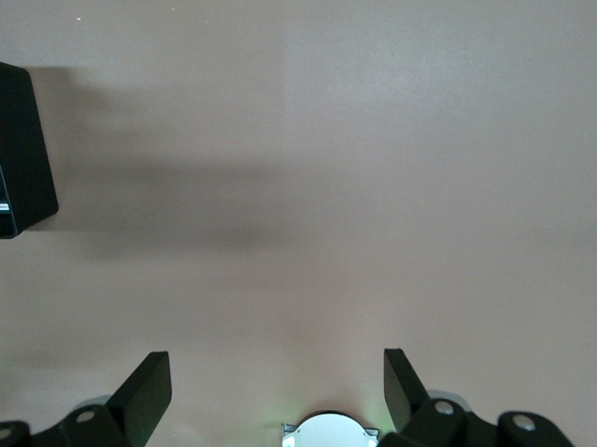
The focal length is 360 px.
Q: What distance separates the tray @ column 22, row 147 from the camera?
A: ~52.1 cm.
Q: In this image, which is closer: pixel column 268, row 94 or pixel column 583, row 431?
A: Pixel column 268, row 94.
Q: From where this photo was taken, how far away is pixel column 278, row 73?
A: ~51.9 cm.
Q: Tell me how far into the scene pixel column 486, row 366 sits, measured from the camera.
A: ~64.3 cm.
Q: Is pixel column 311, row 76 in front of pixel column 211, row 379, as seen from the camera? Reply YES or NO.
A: YES.
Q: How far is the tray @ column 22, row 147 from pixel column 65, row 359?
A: ~41.1 cm.
